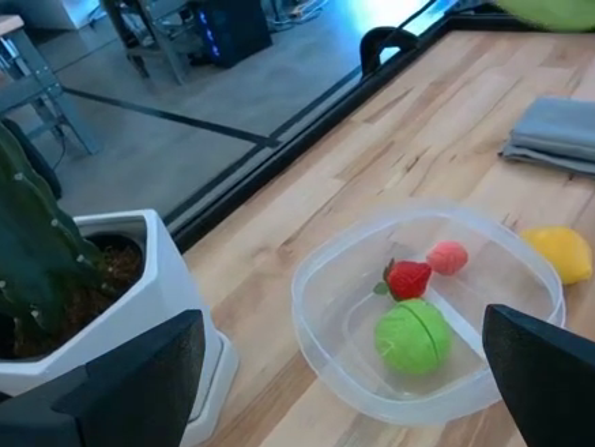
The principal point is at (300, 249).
Determine where the green ball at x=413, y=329 lies with respect to the gripper's fingertips, reporting x, y, z in cm with camera axes x right, y up, z forward.
Answer:
(6.5, -3.4, 18.5)
